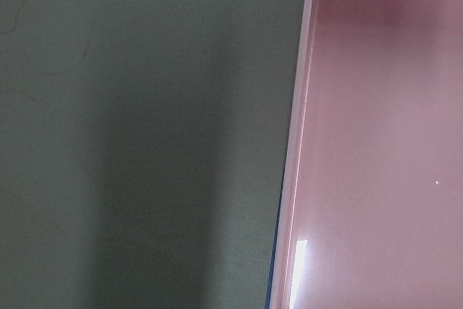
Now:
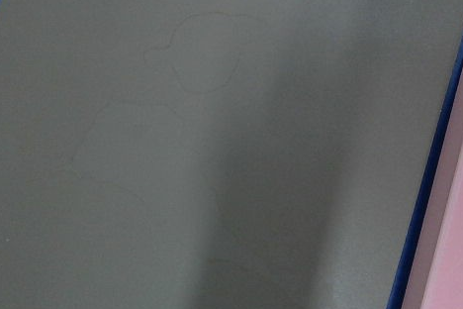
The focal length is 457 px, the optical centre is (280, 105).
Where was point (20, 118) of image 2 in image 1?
out of view
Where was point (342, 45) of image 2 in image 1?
[196, 6]
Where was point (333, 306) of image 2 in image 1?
[224, 261]
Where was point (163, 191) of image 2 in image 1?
[36, 181]
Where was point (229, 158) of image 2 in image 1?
[98, 137]
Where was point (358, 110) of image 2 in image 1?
[220, 69]
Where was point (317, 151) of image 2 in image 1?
[186, 115]
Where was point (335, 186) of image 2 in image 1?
[209, 147]
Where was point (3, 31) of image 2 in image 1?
out of view
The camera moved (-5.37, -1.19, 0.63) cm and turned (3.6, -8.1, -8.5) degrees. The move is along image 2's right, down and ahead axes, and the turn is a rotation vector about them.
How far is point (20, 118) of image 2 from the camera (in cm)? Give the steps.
In image 1: out of view, so can't triangulate
Depth by eye ≈ 40.3 cm
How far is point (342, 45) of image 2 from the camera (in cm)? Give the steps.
In image 1: (196, 6)
Lens distortion: small
Corrected for the turn = (196, 6) rotated by (-3.6, 8.1, 8.5) degrees = (275, 30)
Shift in x = 275 - 342 = -67 px
Pixels from centre = 275 - 280 = -5 px
Depth = (focal length * move right - pixels from centre * move ahead) / shift = (457 * (-5.37) - (-5) * 0.63) / (-67) = (-2454.09 - (-3.15)) / (-67) = -2450.94 / (-67) = 36.6 cm
